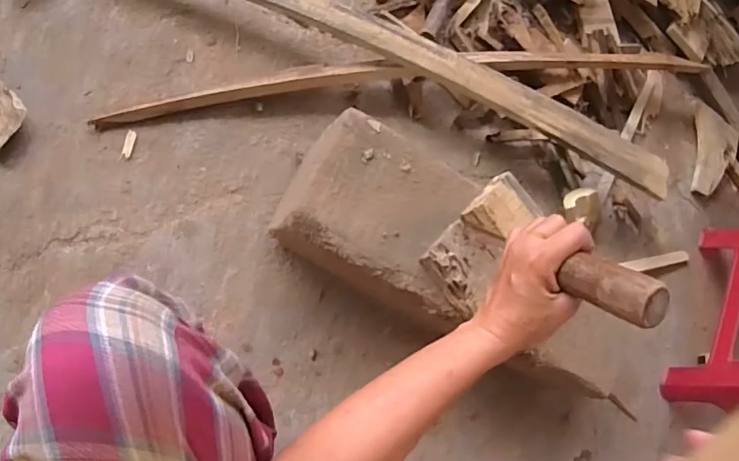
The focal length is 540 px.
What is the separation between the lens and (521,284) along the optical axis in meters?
0.41

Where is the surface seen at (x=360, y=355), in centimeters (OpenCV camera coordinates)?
(-1.3, 16.1, 68.3)

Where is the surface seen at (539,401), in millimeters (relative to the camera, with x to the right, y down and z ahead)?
(255, 260, 759)

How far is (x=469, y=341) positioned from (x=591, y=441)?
54.3 centimetres

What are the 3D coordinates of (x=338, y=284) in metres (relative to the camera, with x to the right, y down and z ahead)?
(-0.040, 0.068, 0.679)

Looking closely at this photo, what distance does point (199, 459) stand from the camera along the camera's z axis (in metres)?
0.24

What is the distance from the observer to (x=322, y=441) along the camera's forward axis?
32.4cm

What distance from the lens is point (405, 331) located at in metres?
0.73

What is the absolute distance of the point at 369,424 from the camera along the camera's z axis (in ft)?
1.12

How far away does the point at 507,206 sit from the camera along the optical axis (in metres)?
0.57

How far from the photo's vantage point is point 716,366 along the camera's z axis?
763 millimetres

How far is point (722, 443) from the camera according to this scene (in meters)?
0.24

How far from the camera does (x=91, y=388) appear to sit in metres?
0.20
